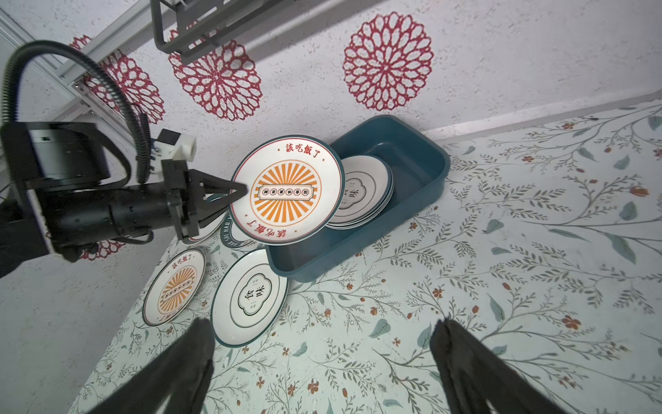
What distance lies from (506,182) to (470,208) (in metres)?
0.074

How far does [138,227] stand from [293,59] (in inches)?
15.39

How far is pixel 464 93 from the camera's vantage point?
465 millimetres

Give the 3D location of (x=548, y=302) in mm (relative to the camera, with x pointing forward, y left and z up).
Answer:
(280, -266, -115)

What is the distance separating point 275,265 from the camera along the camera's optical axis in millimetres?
398

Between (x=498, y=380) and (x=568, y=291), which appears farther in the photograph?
(x=568, y=291)

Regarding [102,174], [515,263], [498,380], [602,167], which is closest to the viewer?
[498,380]

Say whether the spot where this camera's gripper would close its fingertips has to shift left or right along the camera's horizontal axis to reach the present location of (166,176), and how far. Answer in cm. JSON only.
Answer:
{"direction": "left", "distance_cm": 19.3}

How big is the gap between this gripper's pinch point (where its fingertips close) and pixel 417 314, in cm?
28.4

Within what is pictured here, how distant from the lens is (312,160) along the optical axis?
1.224ft

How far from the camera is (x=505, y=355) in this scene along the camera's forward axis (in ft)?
0.879

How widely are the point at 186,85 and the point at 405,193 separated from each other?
1.838ft

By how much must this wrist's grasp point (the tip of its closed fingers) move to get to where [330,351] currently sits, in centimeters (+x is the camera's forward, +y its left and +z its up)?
(25.2, -0.4, -15.9)

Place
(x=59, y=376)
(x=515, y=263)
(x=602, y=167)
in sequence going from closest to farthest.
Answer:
(x=515, y=263), (x=602, y=167), (x=59, y=376)

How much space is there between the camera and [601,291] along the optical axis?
0.267 metres

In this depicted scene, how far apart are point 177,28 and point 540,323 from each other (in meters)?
0.708

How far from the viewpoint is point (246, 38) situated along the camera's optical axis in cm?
45.7

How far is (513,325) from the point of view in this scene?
0.281 metres

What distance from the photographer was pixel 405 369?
0.297 m

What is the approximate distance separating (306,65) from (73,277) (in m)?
0.731

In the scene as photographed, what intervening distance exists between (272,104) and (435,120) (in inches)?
14.92

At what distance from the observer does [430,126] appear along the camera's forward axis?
0.530m

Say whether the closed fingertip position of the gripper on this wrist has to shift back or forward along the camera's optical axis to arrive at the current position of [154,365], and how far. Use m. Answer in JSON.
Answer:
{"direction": "back", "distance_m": 0.027}

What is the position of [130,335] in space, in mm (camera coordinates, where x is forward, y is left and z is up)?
(541, 464, -295)

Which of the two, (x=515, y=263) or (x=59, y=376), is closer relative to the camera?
(x=515, y=263)

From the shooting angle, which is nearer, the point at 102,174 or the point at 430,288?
the point at 102,174

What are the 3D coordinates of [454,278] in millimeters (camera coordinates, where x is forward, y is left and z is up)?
(336, -183, -105)
